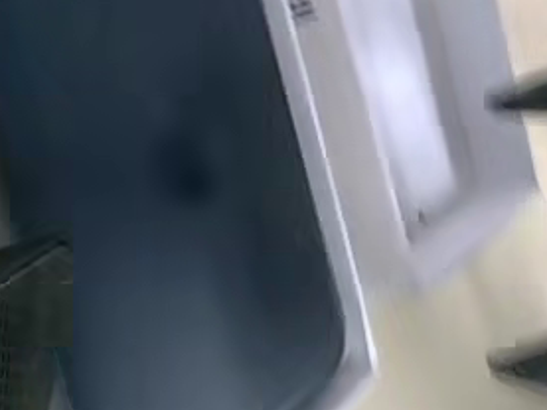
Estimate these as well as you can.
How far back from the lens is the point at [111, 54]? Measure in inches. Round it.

5in

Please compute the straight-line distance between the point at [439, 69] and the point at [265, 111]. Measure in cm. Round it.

13cm

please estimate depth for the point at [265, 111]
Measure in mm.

143mm

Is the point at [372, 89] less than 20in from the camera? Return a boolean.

true

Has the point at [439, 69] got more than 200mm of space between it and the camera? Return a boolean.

true

